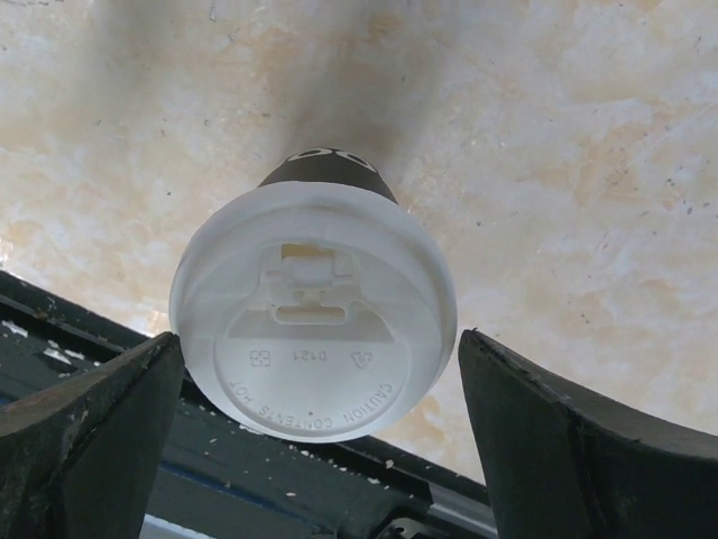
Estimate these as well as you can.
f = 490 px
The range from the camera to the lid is 13.4 cm.
